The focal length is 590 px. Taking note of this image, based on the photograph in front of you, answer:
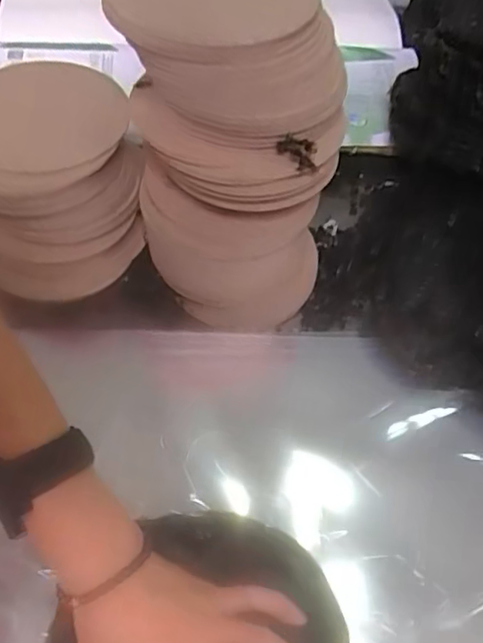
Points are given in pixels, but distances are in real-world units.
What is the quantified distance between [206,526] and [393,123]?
474mm

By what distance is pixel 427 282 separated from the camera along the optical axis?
0.527 meters

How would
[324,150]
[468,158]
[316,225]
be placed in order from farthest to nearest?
[316,225] → [468,158] → [324,150]

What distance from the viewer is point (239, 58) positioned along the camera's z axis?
1.251 feet

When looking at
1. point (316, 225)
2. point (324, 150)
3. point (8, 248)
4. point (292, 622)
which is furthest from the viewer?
point (316, 225)

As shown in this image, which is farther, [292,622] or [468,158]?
[468,158]

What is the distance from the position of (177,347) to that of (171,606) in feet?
0.813

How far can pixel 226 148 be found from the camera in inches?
17.06

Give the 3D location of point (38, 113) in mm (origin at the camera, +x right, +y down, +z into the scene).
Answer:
(-164, -165, 508)

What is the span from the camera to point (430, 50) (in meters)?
0.610

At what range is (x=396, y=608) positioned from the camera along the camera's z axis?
454mm

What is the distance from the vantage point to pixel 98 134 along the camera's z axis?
0.482 metres

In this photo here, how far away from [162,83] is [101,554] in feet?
0.987

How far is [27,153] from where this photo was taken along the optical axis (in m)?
0.475

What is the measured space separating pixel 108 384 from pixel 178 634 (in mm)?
233

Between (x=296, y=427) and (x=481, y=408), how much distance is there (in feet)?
0.510

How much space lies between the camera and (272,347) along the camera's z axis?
0.532 m

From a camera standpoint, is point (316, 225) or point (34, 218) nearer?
point (34, 218)

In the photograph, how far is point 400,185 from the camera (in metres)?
0.654

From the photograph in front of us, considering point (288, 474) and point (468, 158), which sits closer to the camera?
point (288, 474)

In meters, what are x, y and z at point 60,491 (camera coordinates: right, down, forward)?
(-0.100, 0.093, 0.317)

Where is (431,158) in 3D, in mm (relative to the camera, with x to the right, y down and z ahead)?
(188, -158, 609)
